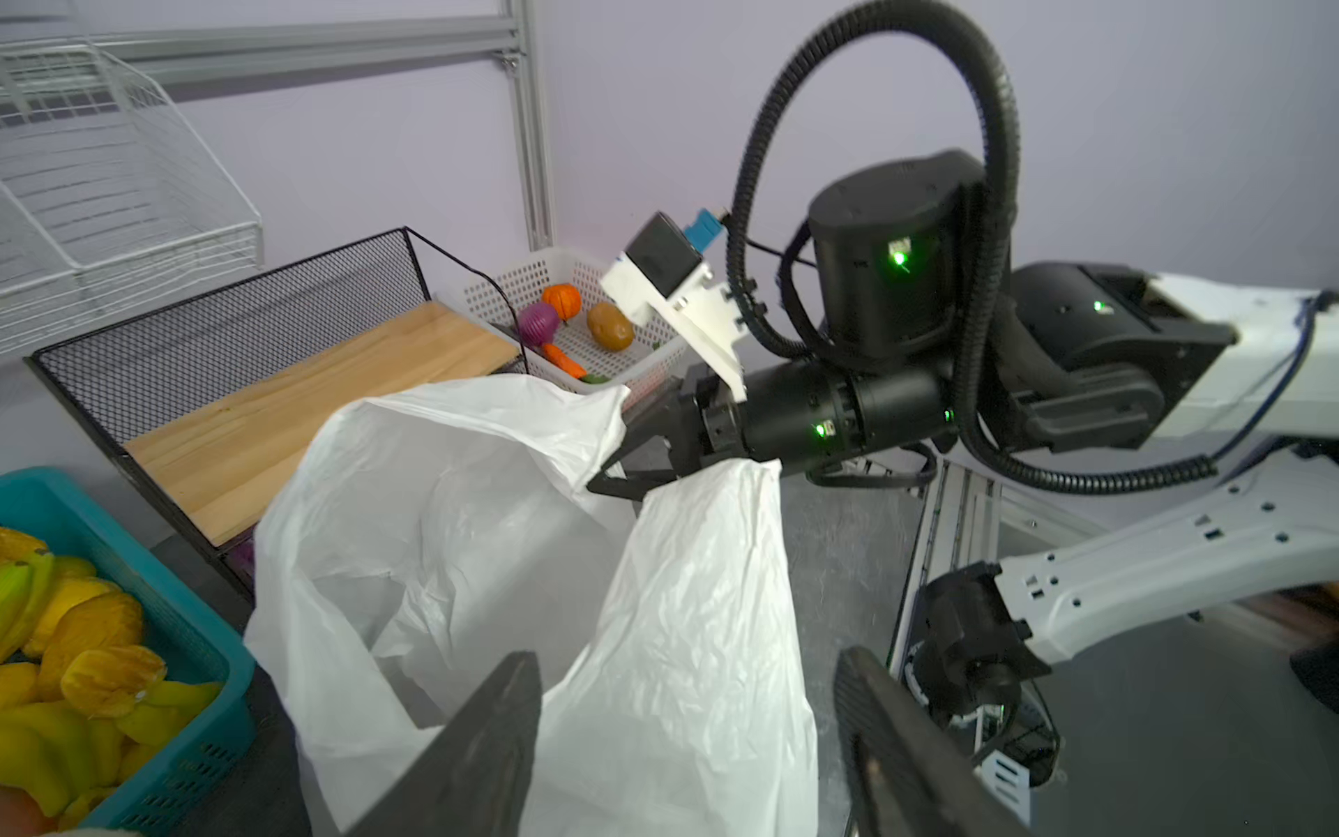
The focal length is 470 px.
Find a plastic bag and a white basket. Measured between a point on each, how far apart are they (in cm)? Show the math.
Plastic bag: at (439, 547), depth ≈ 30.9 cm
White basket: at (127, 219), depth ≈ 43.0 cm
Difference in the image plane ≈ 42.7 cm
Depth difference = 43.0 − 30.9 = 12.1 cm
Total distance = √(difference in the image plane² + depth difference²) = √(42.7² + 12.1²) = 44.4 cm
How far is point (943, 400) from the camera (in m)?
0.218
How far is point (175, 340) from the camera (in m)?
0.392
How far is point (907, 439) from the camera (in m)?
0.229
